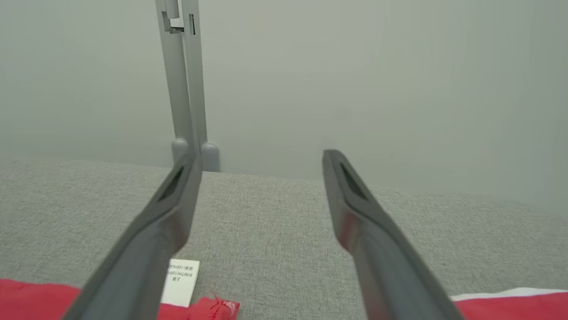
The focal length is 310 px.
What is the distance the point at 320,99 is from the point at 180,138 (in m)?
0.316

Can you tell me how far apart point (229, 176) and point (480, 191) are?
57.0 centimetres

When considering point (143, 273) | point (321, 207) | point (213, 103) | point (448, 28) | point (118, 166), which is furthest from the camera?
point (213, 103)

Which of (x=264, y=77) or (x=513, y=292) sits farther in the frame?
(x=264, y=77)

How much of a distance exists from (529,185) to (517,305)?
57.8cm

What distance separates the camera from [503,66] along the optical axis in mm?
544

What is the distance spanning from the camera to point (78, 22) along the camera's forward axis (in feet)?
1.731

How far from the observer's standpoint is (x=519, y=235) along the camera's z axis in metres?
0.331

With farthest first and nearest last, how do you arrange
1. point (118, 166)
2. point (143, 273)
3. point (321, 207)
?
point (118, 166), point (321, 207), point (143, 273)

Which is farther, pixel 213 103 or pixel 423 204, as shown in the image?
pixel 213 103

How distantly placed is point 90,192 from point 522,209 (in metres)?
0.485

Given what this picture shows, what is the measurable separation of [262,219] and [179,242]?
223 millimetres

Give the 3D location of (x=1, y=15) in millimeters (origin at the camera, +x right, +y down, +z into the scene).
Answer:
(-566, -288, 521)

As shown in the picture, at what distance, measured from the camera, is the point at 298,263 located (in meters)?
0.264

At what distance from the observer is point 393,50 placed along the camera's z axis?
0.534 m

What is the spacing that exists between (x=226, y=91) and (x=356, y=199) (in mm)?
539

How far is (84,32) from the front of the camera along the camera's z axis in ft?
1.766

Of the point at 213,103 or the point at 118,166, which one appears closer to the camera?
the point at 118,166

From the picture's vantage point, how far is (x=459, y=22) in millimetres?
507

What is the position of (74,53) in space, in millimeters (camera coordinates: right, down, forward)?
(-426, -215, 562)

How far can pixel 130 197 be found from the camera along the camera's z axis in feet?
1.031

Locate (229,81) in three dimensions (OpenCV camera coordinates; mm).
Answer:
(-104, -152, 578)

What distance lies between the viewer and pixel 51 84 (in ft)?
1.969
